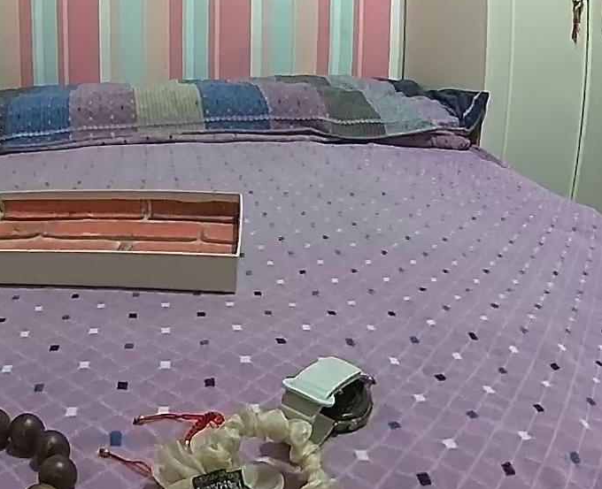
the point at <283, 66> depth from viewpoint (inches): 77.7
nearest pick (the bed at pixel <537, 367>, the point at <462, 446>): point at <462, 446>
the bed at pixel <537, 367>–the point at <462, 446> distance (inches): 5.3
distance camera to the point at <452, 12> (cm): 165.1
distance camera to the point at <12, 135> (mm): 1191
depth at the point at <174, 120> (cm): 130.7
